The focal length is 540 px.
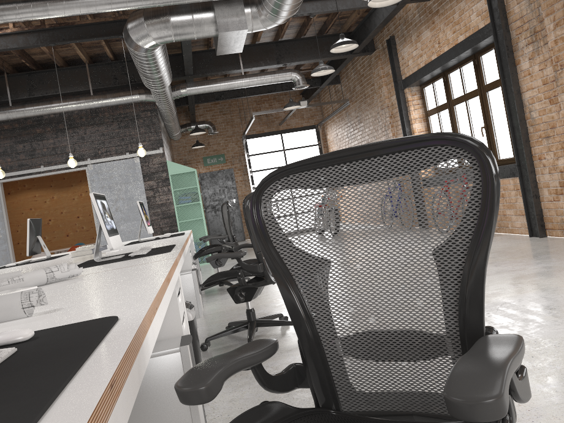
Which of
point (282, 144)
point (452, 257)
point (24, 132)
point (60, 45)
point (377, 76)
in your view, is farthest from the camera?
point (282, 144)

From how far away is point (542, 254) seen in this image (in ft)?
17.6

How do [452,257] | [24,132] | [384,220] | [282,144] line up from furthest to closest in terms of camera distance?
1. [282,144]
2. [24,132]
3. [384,220]
4. [452,257]

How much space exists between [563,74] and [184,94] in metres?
6.43

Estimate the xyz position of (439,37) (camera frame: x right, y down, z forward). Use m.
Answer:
(2.38, -2.64, 8.10)

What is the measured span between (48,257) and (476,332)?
6103mm

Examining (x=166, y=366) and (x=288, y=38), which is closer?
(x=166, y=366)

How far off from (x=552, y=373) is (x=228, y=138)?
1369cm

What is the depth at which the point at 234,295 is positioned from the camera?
12.9 feet

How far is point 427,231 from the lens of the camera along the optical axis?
1154 millimetres

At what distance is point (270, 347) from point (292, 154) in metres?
14.8

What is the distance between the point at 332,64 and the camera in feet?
40.1

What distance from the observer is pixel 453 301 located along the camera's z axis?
1.13 meters

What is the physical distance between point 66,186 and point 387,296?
15.0m

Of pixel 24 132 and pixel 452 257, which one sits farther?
pixel 24 132

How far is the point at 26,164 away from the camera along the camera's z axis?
10.0 meters

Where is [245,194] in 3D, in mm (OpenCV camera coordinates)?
(-1049, -489, 15645)

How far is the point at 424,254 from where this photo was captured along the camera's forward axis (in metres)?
1.16

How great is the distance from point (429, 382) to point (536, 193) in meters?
5.89

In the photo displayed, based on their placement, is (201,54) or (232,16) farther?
(201,54)

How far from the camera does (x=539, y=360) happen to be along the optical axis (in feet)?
8.73

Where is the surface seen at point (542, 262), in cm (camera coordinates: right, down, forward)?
(240, 47, 497)

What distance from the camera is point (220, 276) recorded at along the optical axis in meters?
3.88
